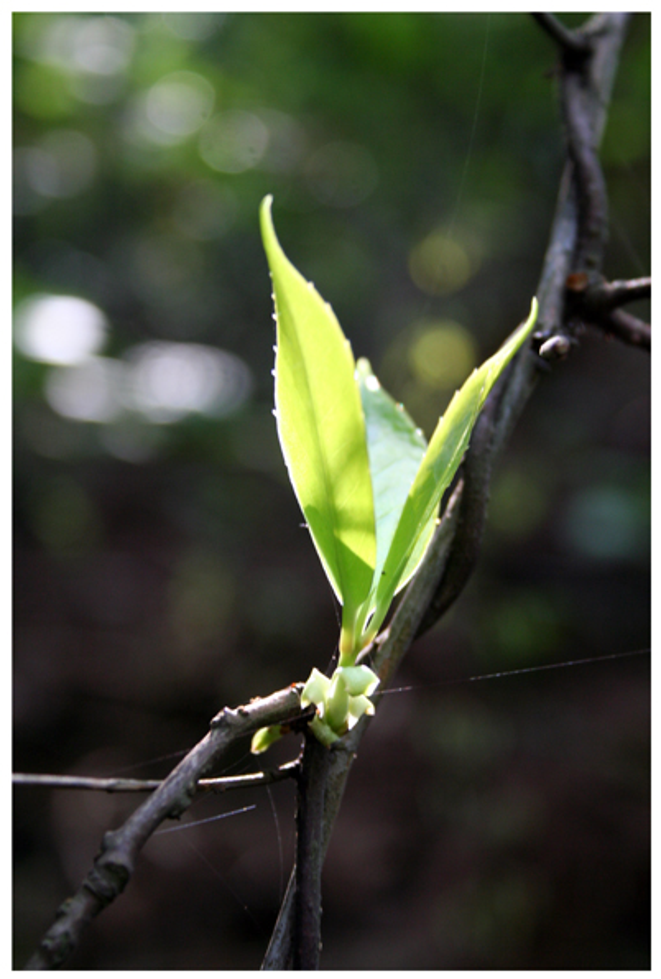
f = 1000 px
camera to the pale green bud located at [336, 703] distance pls
a: 6.0 cm
b: 11.6 cm
c: 44.0 cm
d: 22.6 cm
b
what's the real distance the green leaf located at [323, 431] to the pale green bud located at [336, 703]
a: 5.0 cm
b: 3.2 cm
b
What's the camera's distance to the green leaf located at [323, 431]?
a: 11.4 cm
b: 24.3 cm
c: 5.4 cm
d: 2.5 cm
a
Tell me how far into the scene point [306, 696] sits, measured from the camera.
a: 11.7 cm
b: 20.4 cm
a
